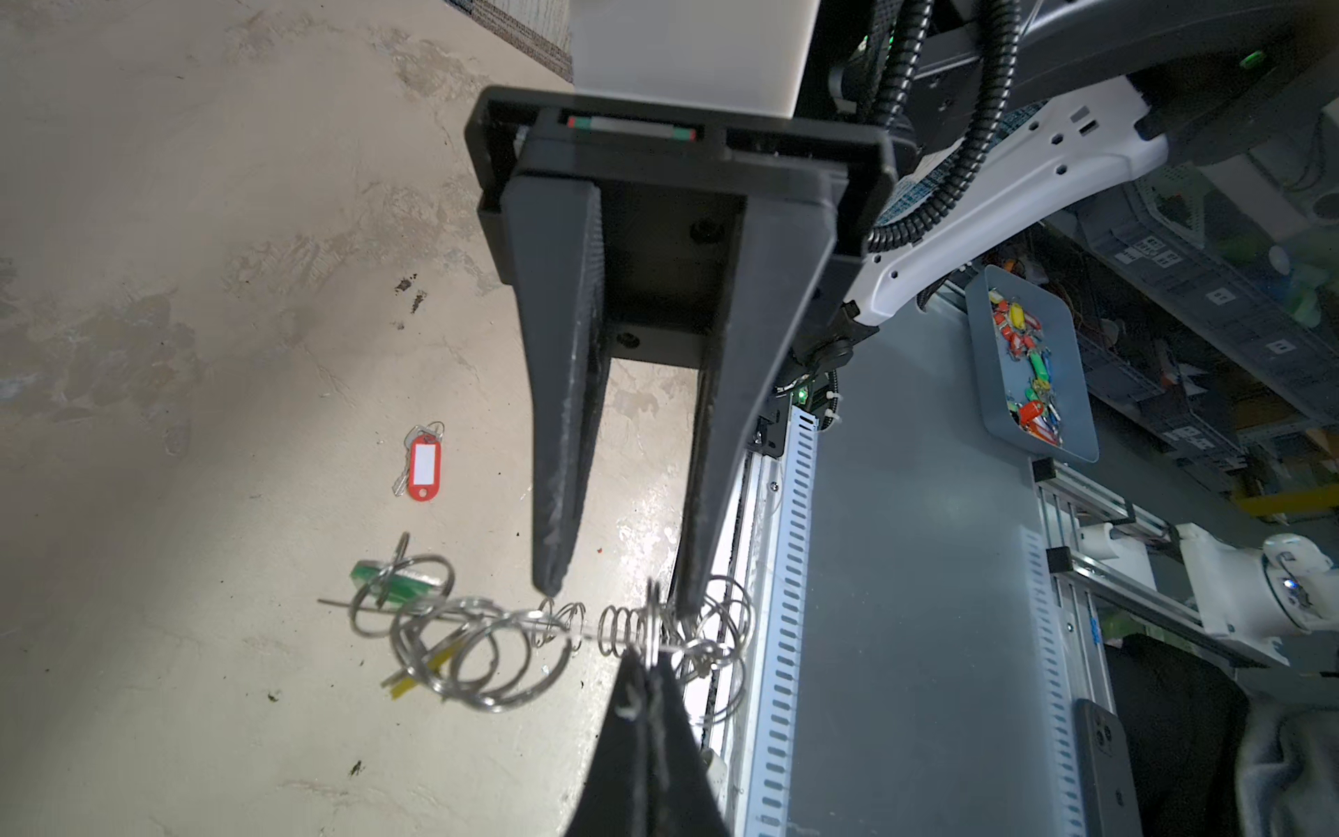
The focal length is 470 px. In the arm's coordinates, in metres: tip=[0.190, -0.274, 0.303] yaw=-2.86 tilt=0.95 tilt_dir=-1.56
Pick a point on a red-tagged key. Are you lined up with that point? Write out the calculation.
Red-tagged key: pixel (424, 464)
Spot straight below the gripper: (497, 649)
Gap right in the picture ≈ -0.070 m
Gap up in the picture ≈ 0.123 m
Picture right, in the arm's axes = (cos(yaw), sin(yaw)) = (cos(-2.86), sin(-2.86)) = (-0.961, -0.278)
Picture up, in the arm's axes = (-sin(yaw), cos(yaw)) = (0.278, -0.961)
Move = gap right * picture right + gap up * picture up = -0.070 * (-0.961, -0.278) + 0.123 * (0.278, -0.961) = (0.101, -0.099) m
New position = tip + move = (0.190, -0.274) + (0.101, -0.099) = (0.291, -0.373) m
Distance to move = sqrt(0.101^2 + (-0.099)^2) = 0.141 m
Lined up (within 0.02 m)? 0.141 >= 0.02, so no
